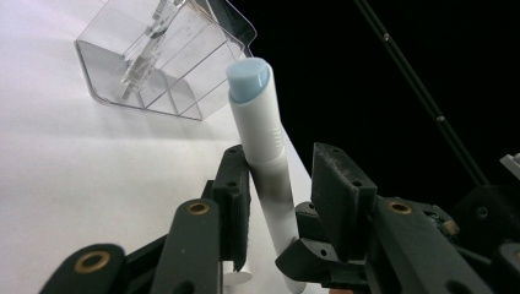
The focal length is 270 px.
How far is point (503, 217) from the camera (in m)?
0.14
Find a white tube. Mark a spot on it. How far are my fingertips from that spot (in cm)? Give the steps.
Where the fingertips would meet: pixel (282, 164), depth ≈ 11.4 cm
White tube: pixel (271, 156), depth ≈ 8.6 cm
Forward = object depth - fingertip depth = 8.6 - 11.4 = -2.8 cm
Right of the fingertips ≈ -0.6 cm
Down from the fingertips ≈ -0.5 cm
Straight-line distance = √(forward² + right² + down²) = √((-2.8)² + (-0.6)² + (-0.5)²) = 2.9 cm
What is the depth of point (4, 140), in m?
0.13
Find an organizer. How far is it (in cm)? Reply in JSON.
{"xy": [157, 45], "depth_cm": 16.8}
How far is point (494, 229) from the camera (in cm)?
14.5
